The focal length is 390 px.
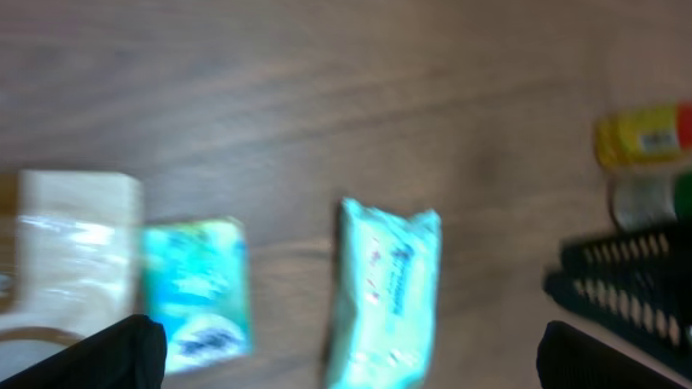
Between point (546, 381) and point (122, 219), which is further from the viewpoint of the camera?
point (122, 219)

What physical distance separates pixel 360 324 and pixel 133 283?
0.135 m

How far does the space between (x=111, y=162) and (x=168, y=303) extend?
0.082 meters

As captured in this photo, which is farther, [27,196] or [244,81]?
[244,81]

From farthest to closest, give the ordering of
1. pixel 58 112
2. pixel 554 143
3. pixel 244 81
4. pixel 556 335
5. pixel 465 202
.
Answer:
1. pixel 554 143
2. pixel 465 202
3. pixel 244 81
4. pixel 58 112
5. pixel 556 335

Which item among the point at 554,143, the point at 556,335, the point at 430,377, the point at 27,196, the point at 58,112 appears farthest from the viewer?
the point at 554,143

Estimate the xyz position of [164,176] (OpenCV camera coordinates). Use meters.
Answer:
(-0.102, -0.010, 0.221)

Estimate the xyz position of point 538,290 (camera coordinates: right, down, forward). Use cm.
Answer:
(18.3, 9.1, 36.9)

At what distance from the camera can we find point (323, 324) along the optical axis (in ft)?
0.860

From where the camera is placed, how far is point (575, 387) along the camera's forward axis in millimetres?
80

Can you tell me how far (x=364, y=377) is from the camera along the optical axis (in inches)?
9.78

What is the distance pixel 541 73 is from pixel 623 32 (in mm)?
186

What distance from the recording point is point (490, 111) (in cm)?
35.4

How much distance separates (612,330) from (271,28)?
262 millimetres

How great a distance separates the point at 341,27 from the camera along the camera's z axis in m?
0.284

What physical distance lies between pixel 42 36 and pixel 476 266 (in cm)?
32.9

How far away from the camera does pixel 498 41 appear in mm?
365

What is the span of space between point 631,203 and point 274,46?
0.414m

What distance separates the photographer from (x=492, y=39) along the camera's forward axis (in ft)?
1.185

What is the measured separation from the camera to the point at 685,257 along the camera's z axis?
172 millimetres

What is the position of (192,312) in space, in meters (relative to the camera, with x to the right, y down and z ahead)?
(-0.078, 0.060, 0.198)

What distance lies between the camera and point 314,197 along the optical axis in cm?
26.5
